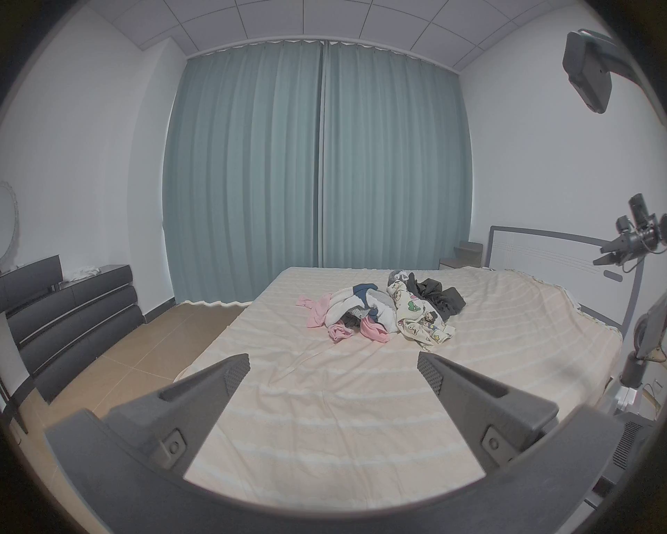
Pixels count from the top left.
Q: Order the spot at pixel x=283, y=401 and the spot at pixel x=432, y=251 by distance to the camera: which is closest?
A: the spot at pixel x=283, y=401
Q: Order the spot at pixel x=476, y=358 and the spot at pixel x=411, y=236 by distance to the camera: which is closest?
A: the spot at pixel x=476, y=358
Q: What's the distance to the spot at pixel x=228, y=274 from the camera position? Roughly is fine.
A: 1.6m
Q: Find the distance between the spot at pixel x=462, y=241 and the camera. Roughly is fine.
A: 1.8m
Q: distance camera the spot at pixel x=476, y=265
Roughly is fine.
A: 1.6m
